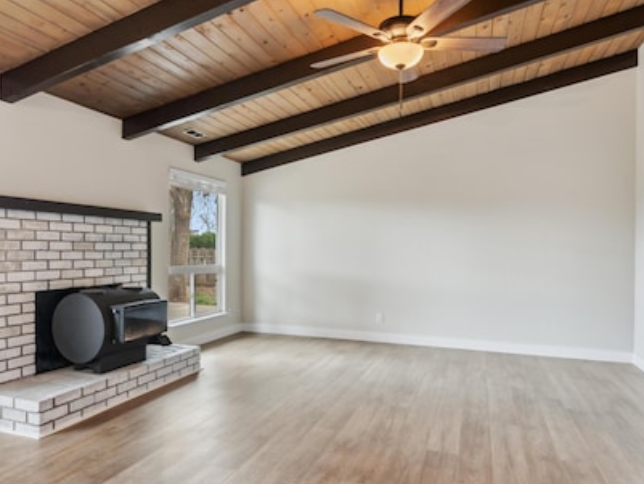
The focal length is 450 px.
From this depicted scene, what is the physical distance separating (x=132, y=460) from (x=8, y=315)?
5.09 ft

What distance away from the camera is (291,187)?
20.9 feet

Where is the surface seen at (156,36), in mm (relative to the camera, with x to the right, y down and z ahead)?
(-1010, -1248, 2747)

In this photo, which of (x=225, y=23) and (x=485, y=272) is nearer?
(x=225, y=23)

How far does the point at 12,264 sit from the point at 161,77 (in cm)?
183

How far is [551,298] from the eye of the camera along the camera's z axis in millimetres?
5175

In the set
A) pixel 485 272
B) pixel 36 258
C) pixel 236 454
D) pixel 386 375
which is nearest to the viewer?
pixel 236 454

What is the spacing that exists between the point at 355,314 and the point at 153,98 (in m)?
3.59

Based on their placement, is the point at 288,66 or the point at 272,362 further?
the point at 272,362

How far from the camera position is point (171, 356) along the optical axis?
4019 millimetres

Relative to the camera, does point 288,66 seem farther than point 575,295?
No

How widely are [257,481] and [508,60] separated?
407cm

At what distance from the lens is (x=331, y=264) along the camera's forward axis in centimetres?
616

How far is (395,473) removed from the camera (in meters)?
2.45

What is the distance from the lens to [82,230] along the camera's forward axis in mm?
3843

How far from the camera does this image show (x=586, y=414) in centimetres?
341

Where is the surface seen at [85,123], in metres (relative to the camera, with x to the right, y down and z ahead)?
(-2.08, -1.04, 3.94)

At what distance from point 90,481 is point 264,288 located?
14.0 ft

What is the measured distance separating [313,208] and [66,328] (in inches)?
140

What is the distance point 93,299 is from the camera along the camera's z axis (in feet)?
11.1

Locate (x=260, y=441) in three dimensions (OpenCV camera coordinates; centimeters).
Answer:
(-39, 126, 283)

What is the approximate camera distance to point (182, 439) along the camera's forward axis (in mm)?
2814

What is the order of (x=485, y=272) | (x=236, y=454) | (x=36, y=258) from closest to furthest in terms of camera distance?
(x=236, y=454) < (x=36, y=258) < (x=485, y=272)
